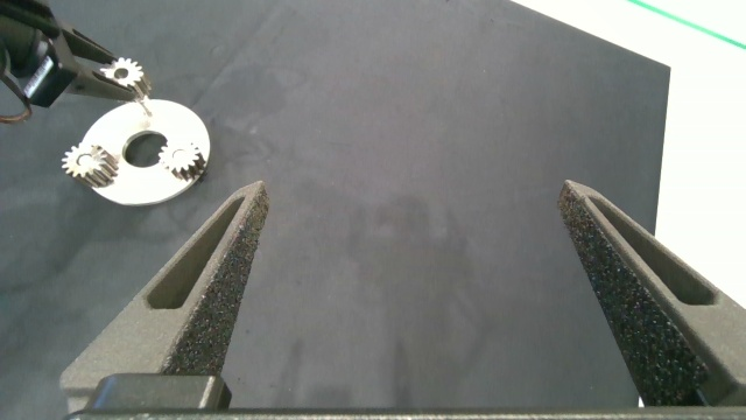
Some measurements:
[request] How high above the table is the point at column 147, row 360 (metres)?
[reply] The point at column 147, row 360 is 0.341 m above the table.
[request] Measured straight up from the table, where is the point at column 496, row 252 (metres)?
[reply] Relative to the table, the height of the point at column 496, row 252 is 0.000 m.
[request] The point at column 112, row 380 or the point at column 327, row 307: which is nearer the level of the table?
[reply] The one that's lower is the point at column 327, row 307.
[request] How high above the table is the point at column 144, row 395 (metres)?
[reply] The point at column 144, row 395 is 0.345 m above the table.
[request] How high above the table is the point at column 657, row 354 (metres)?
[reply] The point at column 657, row 354 is 0.340 m above the table.
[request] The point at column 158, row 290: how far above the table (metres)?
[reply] Measured up from the table, the point at column 158, row 290 is at 0.330 m.
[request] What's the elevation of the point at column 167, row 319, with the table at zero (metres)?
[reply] Measured up from the table, the point at column 167, row 319 is at 0.336 m.
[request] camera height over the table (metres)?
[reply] The camera is 0.417 m above the table.
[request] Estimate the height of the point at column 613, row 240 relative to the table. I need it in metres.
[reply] The point at column 613, row 240 is 0.334 m above the table.
